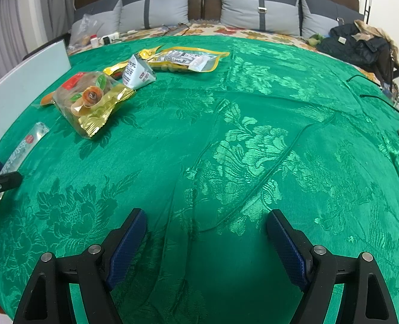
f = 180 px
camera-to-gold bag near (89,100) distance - 157 mm.
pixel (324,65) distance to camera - 347 mm.
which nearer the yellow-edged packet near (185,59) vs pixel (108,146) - Pixel (108,146).
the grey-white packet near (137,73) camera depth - 224 mm.
